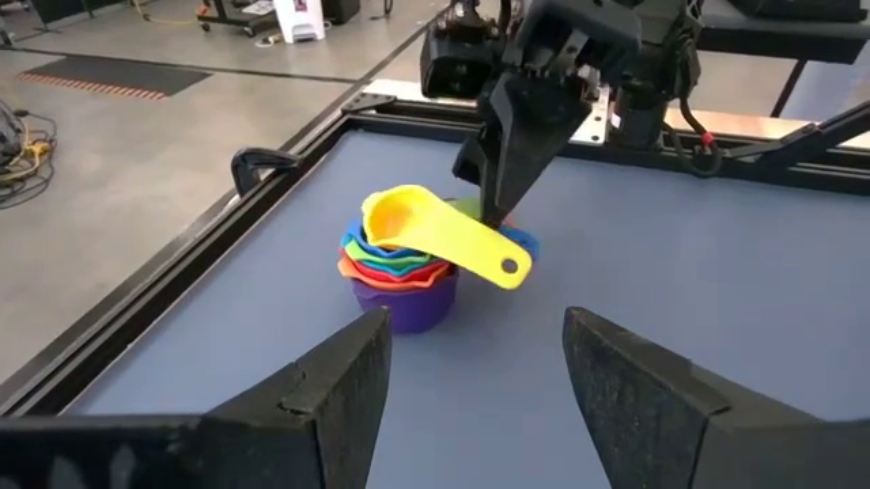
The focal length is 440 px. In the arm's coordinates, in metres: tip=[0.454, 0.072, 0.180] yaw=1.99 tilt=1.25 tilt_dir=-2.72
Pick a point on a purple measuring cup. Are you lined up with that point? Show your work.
Purple measuring cup: at (418, 306)
Where the gripper would land if lowered straight down: below the image
Error right in the image ≈ -0.029 m
Error up in the image ≈ 0.146 m
Image right, in the arm's axes = (cos(yaw), sin(yaw)) = (cos(1.99), sin(1.99)) = (-0.407, 0.913)
Image up, in the arm's axes = (-sin(yaw), cos(yaw)) = (-0.913, -0.407)
Move = error right × image right + error up × image up = -0.029 × (-0.407, 0.913) + 0.146 × (-0.913, -0.407) = (-0.121, -0.086) m
New position = tip + move = (0.454, 0.072) + (-0.121, -0.086) = (0.333, -0.014) m
Length of the move = √((-0.121)² + (-0.086)²) = 0.148 m
Lined up (within 0.02 m)? 0.148 ≥ 0.02, so no
